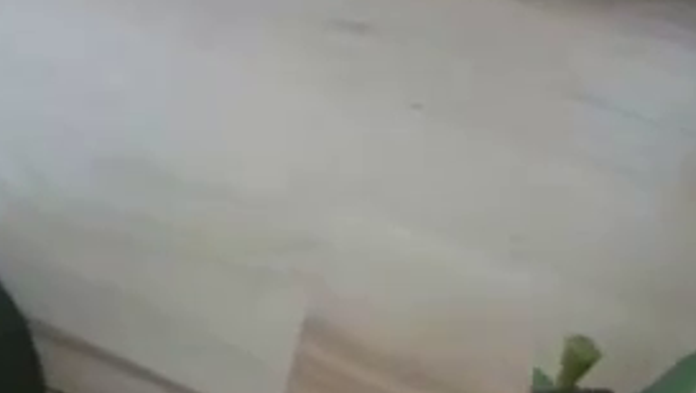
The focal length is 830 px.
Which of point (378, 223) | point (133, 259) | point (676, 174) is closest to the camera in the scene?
point (676, 174)

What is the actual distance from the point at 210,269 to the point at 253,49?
0.134ft

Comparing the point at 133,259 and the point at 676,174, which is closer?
the point at 676,174

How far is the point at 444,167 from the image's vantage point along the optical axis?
13.9cm

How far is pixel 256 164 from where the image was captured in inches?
6.15

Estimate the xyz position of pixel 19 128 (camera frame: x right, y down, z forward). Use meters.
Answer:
(-0.065, -0.013, 0.182)

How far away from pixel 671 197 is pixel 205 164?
0.085m

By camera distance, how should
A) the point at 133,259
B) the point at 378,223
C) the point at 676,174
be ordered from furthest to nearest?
the point at 133,259, the point at 378,223, the point at 676,174

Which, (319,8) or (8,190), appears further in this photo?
(8,190)

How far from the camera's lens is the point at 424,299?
0.460 feet

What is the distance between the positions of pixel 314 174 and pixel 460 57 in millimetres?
33

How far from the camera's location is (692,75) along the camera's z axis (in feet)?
0.397

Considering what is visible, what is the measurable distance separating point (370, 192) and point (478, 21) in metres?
0.034

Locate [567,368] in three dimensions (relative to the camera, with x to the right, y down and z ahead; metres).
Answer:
(0.035, 0.027, 0.126)

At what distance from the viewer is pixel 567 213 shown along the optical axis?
0.424ft

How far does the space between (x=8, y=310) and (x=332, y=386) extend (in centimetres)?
7.4

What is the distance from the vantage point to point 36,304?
0.589 ft

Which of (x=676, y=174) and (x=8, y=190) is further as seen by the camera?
(x=8, y=190)

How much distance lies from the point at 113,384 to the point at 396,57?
85mm

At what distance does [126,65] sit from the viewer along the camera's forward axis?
17.0 cm

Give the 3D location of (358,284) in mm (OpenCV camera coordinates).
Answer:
(2, 15, 146)

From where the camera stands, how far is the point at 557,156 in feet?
0.427

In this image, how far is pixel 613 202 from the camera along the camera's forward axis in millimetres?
126
